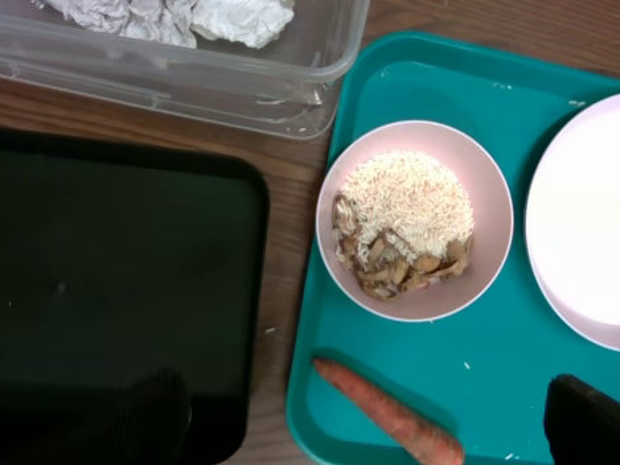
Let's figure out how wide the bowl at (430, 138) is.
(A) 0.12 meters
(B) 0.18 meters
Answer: (A)
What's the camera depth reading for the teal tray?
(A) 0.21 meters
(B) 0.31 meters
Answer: (B)
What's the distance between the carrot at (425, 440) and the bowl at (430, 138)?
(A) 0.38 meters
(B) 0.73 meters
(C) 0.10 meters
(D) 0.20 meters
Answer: (D)
